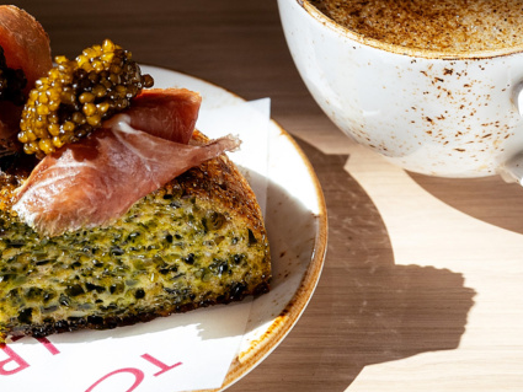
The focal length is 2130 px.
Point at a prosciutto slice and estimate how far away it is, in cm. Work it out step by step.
Position in the image: (117, 164)
Edge pixels: (21, 216), (199, 108)
Size in pixels = √((199 − 21)² + (216 − 108)²) = 208 px
Real size ≈ 5.5 cm
Distance from the camera = focal length × real size / size in pixels = 2130 × 5.5 / 208 = 56.3 cm
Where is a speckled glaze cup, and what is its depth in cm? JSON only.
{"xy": [484, 85], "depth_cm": 55.9}
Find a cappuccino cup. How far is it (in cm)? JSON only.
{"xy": [465, 4], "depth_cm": 59.4}
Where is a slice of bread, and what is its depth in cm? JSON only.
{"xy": [92, 259], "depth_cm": 57.3}
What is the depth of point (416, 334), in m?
0.573
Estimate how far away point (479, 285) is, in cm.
58.7
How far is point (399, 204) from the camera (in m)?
0.613
